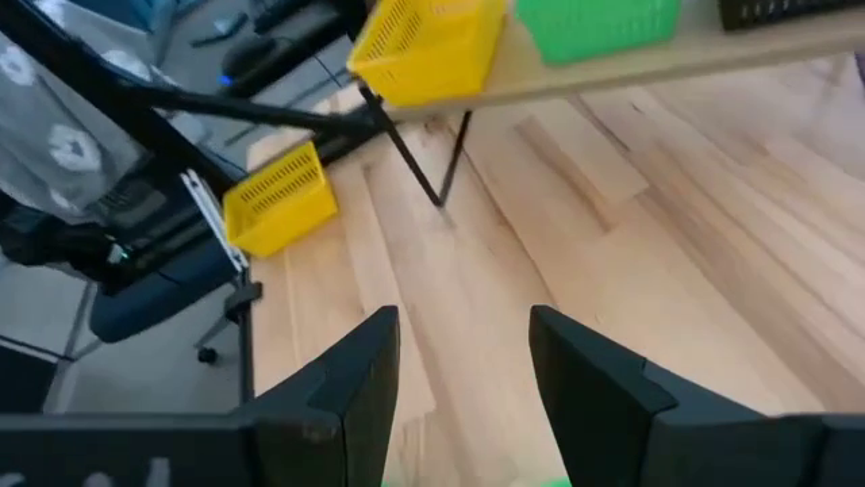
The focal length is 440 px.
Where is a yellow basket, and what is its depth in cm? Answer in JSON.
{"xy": [268, 227], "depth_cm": 55.7}
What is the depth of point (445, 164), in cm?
55.8
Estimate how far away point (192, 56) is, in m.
1.018
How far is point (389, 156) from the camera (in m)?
0.618
